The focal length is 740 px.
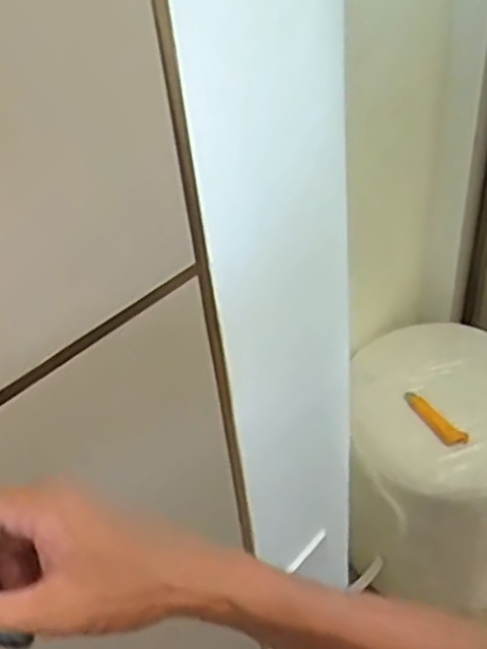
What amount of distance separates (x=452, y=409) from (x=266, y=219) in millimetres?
721

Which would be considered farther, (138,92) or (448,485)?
(448,485)

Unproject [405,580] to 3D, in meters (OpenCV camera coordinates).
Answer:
(0.320, 0.505, 1.428)

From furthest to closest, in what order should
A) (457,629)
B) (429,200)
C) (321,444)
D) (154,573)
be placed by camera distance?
(429,200)
(321,444)
(457,629)
(154,573)

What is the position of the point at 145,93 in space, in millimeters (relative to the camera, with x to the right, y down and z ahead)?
(-59, -138, 449)

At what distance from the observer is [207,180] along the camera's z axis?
0.819 metres

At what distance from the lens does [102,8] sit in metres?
0.425

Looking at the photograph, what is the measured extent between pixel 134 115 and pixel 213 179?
13.96 inches

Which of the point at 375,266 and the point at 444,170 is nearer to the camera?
the point at 444,170

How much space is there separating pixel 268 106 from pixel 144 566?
0.492 meters

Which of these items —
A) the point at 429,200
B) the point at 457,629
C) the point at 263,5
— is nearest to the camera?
the point at 457,629

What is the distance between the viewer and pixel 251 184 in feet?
2.591

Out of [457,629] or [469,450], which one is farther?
[469,450]

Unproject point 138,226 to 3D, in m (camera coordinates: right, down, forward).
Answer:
(-0.071, -0.067, 0.508)

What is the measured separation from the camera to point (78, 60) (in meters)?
0.450

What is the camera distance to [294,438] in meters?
0.962

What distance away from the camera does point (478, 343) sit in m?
1.508

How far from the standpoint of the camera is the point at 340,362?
2.905 feet

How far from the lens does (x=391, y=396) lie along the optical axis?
4.629 ft

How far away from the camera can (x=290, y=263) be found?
2.737 feet

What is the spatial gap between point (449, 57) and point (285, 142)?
541 millimetres

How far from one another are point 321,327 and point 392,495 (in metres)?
0.583

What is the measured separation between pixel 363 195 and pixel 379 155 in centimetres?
9.1
